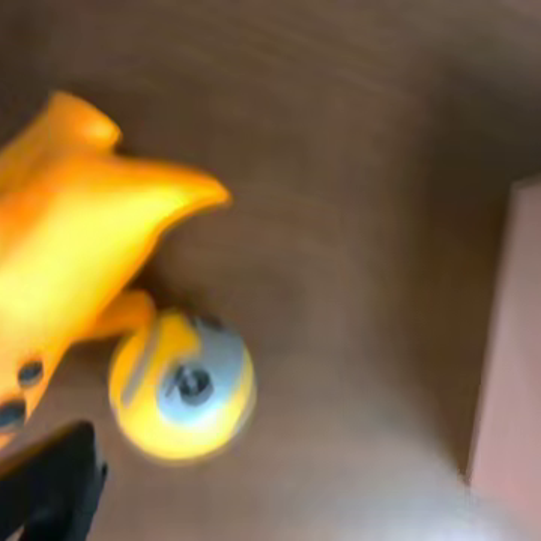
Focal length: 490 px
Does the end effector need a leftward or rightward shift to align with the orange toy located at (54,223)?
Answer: Easy: left.
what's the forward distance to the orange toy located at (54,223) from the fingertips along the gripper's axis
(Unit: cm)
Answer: 7.9 centimetres or so.
